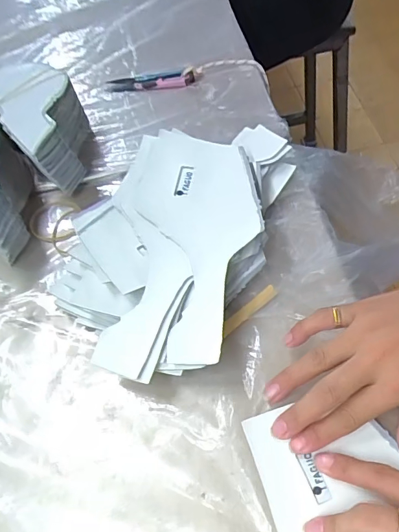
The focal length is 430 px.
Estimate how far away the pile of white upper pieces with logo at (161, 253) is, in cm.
36.7
